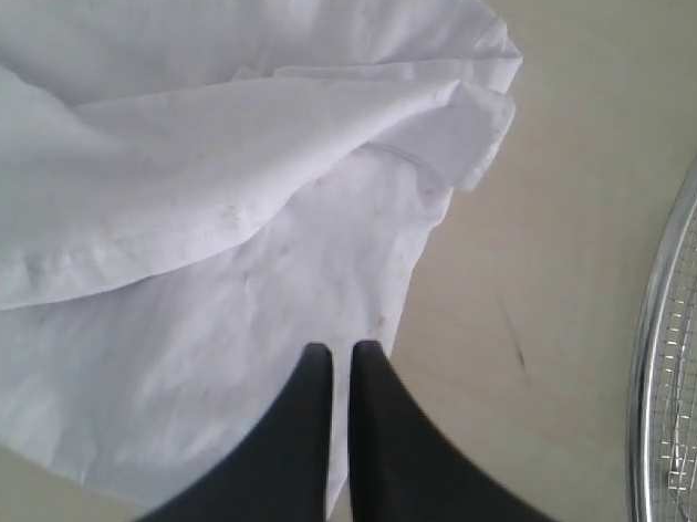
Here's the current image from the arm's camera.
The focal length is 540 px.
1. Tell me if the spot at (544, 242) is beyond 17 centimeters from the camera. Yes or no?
Yes
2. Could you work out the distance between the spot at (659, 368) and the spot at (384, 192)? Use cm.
14.9
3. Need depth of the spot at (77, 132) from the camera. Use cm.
28.2
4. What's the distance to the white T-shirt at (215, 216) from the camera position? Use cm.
27.1
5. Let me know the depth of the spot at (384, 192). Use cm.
27.0
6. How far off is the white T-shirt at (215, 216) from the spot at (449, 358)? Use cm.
13.4
